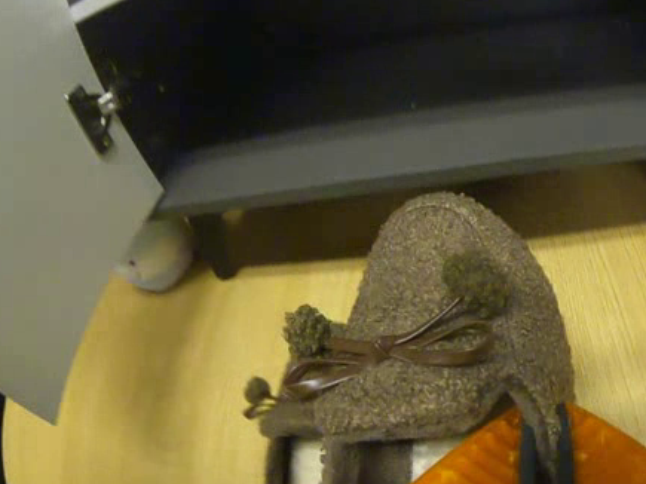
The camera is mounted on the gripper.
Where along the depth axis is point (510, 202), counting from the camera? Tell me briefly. From the lens, point (510, 202) is about 43.8 cm away.
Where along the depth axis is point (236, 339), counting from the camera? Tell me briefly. From the lens, point (236, 339) is about 46.3 cm away.
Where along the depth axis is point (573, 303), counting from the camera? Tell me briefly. From the lens, point (573, 303) is about 34.3 cm away.
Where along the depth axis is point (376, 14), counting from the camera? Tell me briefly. From the lens, point (376, 14) is about 55.0 cm away.
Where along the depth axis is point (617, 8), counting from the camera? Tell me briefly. From the lens, point (617, 8) is about 43.4 cm away.
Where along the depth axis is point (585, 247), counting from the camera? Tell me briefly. From the lens, point (585, 247) is about 37.1 cm away.
